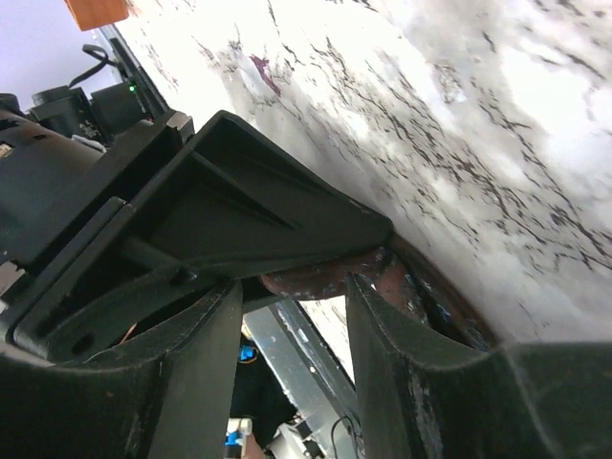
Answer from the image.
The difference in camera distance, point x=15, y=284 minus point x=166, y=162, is -5 cm.
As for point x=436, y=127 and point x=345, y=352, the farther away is point x=345, y=352.
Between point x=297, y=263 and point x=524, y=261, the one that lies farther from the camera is point x=297, y=263.
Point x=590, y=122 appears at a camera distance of 7 cm.
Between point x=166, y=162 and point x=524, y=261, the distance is 13 cm.
